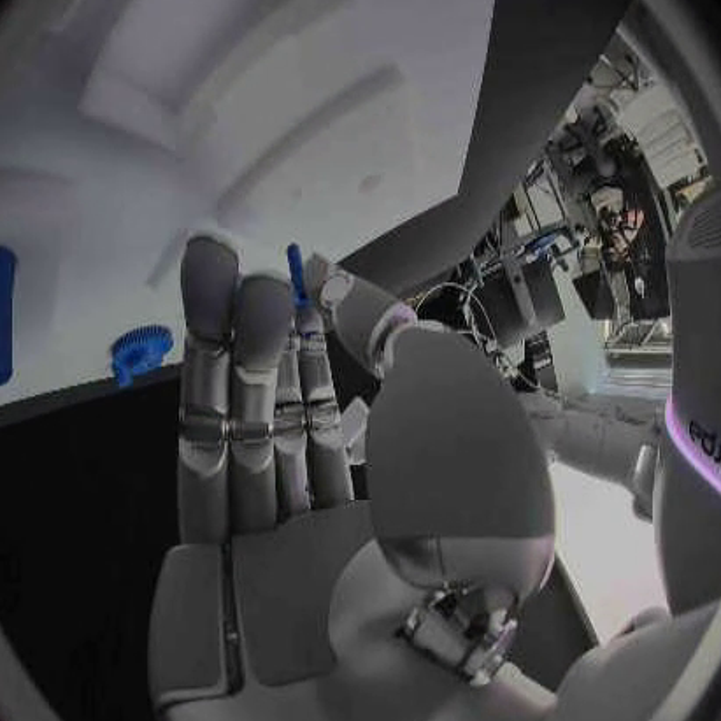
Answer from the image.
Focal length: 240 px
[request] point (385,183) vs point (239,192), which is further away
[A] point (239,192)
[B] point (385,183)
[reply] [B]
[request] Please tell me the depth of the small blue gear at (141,351) as seen from the camera.
[A] 15.7 cm
[B] 27.8 cm
[C] 5.0 cm
[D] 8.8 cm
[reply] [A]
[request] What's the z-distance of point (249,137) from the camera?
[A] 7.8 cm
[B] 15.3 cm
[C] 4.0 cm
[D] 2.0 cm
[reply] [A]
